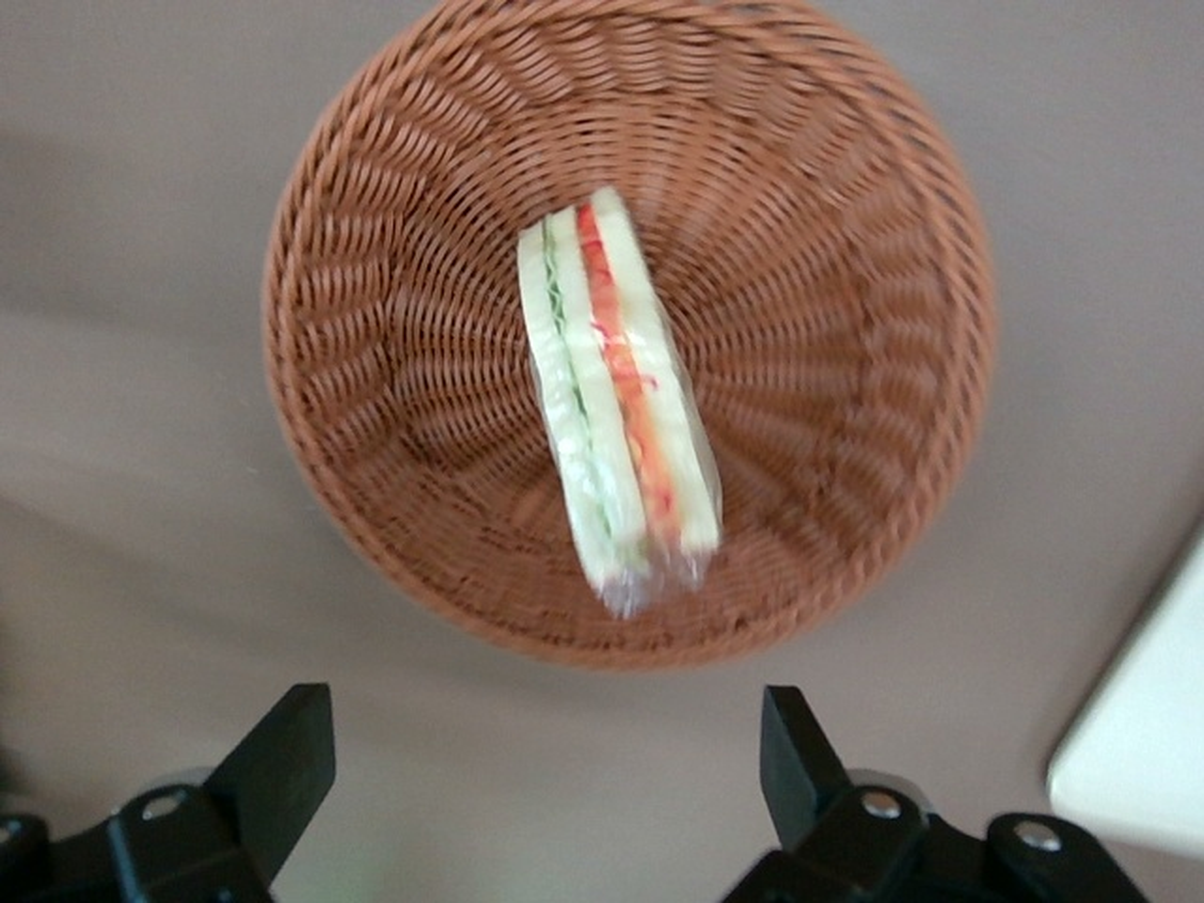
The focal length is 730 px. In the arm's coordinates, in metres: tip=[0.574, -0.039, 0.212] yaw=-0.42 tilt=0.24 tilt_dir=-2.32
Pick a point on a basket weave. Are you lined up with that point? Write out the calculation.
Basket weave: pixel (800, 202)
Where the gripper would land: (591, 507)
Gap right in the image ~ 0.082 m
Gap up in the image ~ 0.094 m
Image right, in the arm's axes = (cos(yaw), sin(yaw)) = (cos(-0.42), sin(-0.42)) = (0.913, -0.408)
Image up, in the arm's axes = (-sin(yaw), cos(yaw)) = (0.408, 0.913)
Move = gap right * image right + gap up * image up = 0.082 * (0.913, -0.408) + 0.094 * (0.408, 0.913) = (0.113, 0.052) m
New position = tip + move = (0.574, -0.039) + (0.113, 0.052) = (0.687, 0.013) m
Length of the move = sqrt(0.113**2 + 0.052**2) = 0.124 m
Lined up (within 0.02 m)? 0.124 >= 0.02, so no
